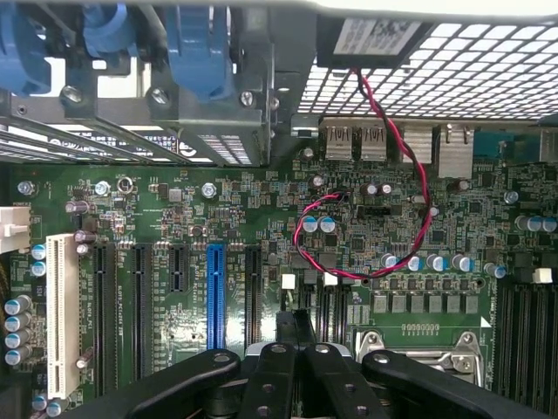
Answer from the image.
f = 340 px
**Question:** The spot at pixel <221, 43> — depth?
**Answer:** 0.066 meters

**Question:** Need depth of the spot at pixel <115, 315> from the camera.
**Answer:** 0.190 meters

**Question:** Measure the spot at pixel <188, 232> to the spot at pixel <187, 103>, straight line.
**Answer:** 0.119 meters

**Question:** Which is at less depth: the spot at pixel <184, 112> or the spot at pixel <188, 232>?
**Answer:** the spot at pixel <184, 112>

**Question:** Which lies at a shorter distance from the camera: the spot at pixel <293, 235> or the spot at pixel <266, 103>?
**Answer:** the spot at pixel <266, 103>

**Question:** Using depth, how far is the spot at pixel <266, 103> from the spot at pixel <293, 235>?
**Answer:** 0.116 meters

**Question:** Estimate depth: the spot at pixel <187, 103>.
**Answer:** 0.080 meters

